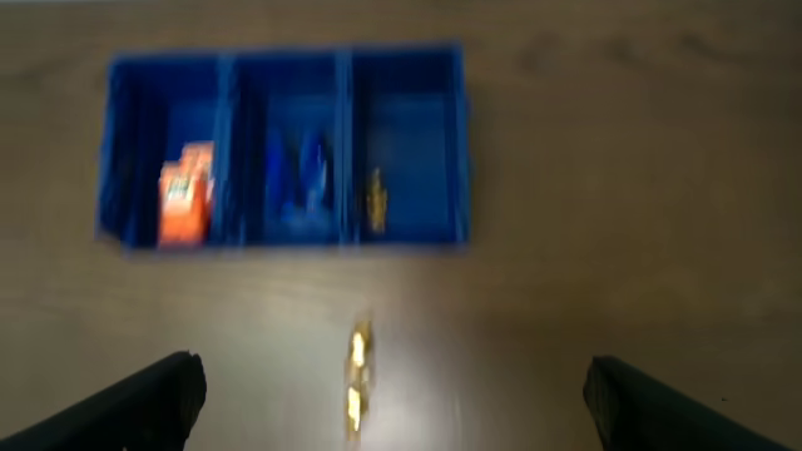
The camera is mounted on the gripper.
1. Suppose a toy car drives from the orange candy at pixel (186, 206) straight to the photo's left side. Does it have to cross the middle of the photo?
No
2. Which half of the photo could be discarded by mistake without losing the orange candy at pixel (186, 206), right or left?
Right
